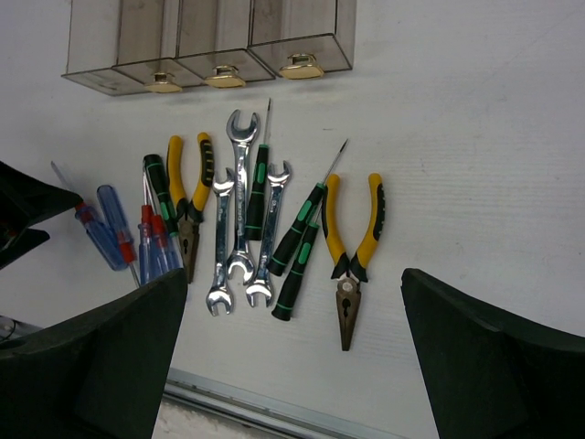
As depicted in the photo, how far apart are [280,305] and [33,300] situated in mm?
391

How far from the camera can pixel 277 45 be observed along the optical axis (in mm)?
309

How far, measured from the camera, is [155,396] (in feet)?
0.385

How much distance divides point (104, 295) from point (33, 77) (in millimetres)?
342

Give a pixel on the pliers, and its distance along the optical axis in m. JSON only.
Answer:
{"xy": [347, 294], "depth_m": 0.327}

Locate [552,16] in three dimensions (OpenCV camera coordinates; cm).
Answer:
(20.3, -16.3, 28.2)

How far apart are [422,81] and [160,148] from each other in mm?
296

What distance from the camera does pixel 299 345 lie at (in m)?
0.352

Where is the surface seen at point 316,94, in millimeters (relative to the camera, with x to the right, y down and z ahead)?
(20, -125, 354)

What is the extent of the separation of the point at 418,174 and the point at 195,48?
0.239 m

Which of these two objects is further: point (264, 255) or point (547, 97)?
point (264, 255)

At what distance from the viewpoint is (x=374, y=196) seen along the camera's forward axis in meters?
0.317

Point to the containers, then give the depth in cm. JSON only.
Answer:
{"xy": [210, 37], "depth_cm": 33.5}

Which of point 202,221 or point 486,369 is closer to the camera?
point 486,369

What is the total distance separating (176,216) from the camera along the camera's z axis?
404mm

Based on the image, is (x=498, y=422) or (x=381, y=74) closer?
(x=498, y=422)

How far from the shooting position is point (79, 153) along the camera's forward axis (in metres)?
0.478

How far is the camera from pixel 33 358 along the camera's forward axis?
2.53 inches

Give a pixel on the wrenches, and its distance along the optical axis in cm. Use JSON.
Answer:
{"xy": [239, 219], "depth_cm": 37.8}

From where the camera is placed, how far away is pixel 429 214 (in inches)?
12.23
